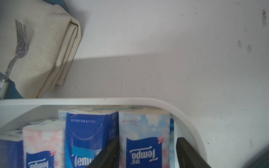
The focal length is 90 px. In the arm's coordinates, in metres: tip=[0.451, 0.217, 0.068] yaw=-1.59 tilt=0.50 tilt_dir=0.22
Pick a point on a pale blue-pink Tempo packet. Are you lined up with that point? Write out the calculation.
Pale blue-pink Tempo packet: pixel (144, 128)
Spot straight below the gripper: (144, 141)
Error right in the picture ≈ 0.002 m
Error up in the picture ≈ 0.021 m
Picture right, in the arm's axes = (cos(yaw), sin(yaw)) = (cos(-1.59), sin(-1.59)) = (-0.019, -1.000)
Picture up, in the arm's axes = (-sin(yaw), cos(yaw)) = (1.000, -0.019)
Move = error right · picture right + error up · picture up = 0.002 · (-0.019, -1.000) + 0.021 · (1.000, -0.019) = (0.021, -0.002) m
New position = tip + move = (0.451, 0.217) + (0.021, -0.002) = (0.472, 0.215) m
Distance to move = √(0.021² + (-0.002)²) = 0.021 m
Lined up (within 0.02 m)? 0.021 ≥ 0.02, so no
